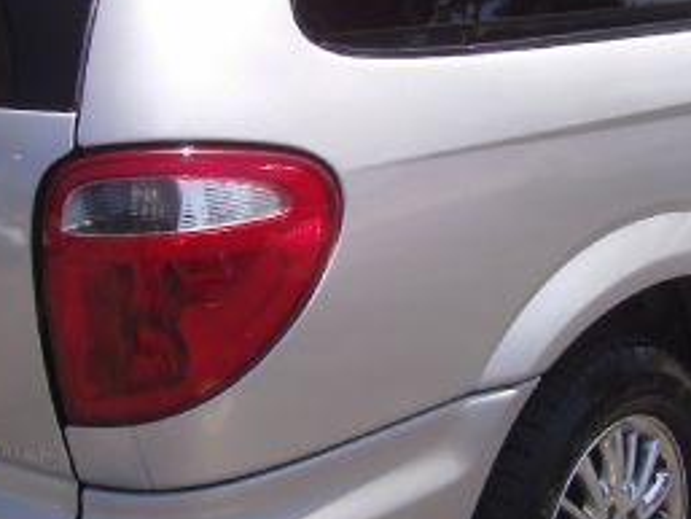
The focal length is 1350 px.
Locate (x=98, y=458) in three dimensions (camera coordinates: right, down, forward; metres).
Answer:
(-0.32, 0.26, 1.76)

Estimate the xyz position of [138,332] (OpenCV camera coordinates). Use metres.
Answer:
(-0.26, 0.09, 1.71)

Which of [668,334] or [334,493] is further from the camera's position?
[668,334]

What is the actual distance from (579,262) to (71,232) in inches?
34.5

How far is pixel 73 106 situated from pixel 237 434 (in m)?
0.47

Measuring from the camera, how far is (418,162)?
1.91 metres

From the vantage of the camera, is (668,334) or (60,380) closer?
(60,380)

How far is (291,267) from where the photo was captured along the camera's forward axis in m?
1.77

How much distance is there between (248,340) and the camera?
5.74ft

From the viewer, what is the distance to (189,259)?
5.61ft

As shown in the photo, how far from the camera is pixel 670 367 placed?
8.10 feet

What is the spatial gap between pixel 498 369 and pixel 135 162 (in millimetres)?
696

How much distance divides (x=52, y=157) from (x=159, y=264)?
0.63 feet

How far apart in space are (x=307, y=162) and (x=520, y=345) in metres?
0.52

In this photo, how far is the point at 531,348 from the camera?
211 cm

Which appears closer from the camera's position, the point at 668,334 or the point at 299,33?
the point at 299,33

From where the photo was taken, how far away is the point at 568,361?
2284 millimetres

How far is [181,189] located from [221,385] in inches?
10.2

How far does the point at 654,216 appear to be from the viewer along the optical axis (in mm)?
2340

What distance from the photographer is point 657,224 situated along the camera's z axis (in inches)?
92.4

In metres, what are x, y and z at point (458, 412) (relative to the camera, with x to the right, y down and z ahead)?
(0.17, 0.23, 2.03)
